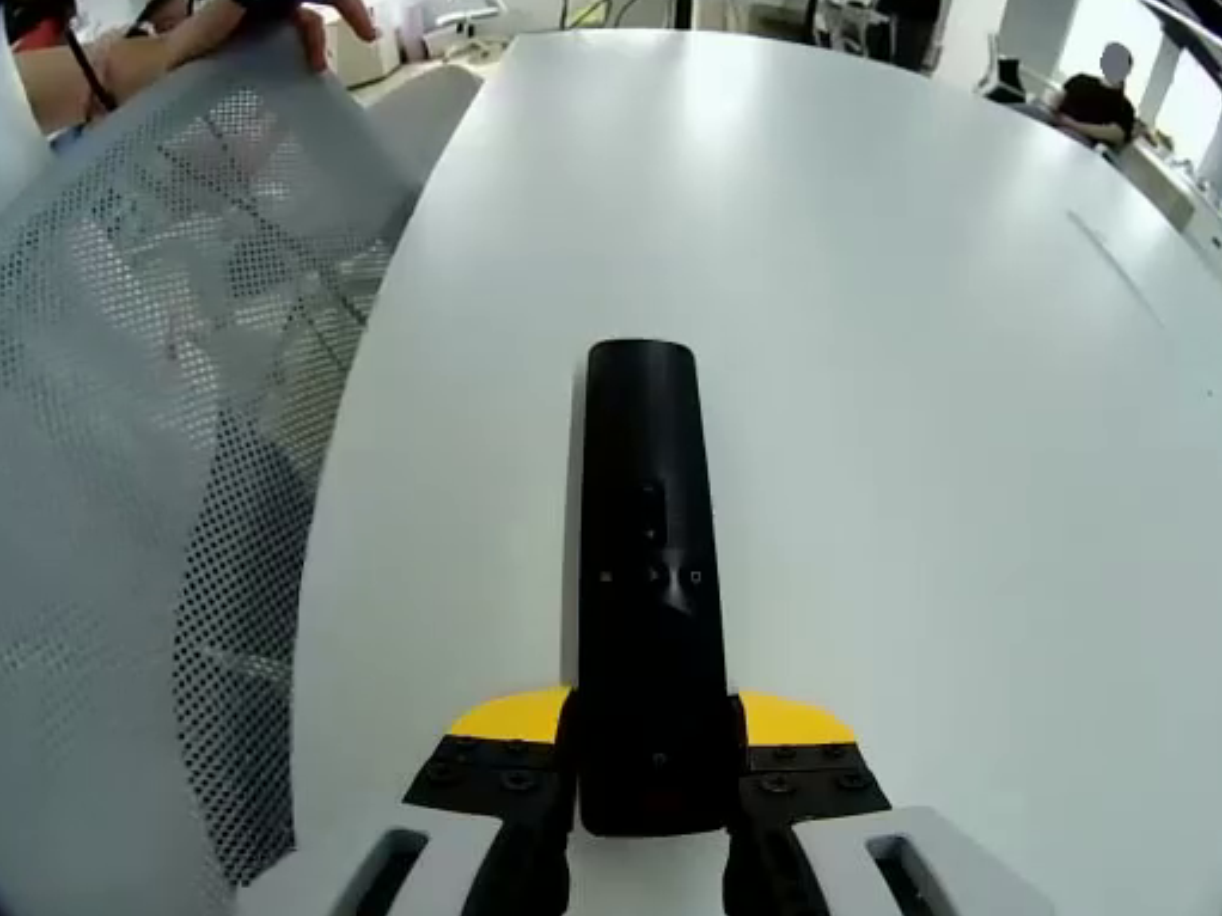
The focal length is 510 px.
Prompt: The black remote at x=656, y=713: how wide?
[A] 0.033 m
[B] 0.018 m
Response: [A] 0.033 m

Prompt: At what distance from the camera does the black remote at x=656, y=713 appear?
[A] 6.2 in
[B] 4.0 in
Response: [B] 4.0 in

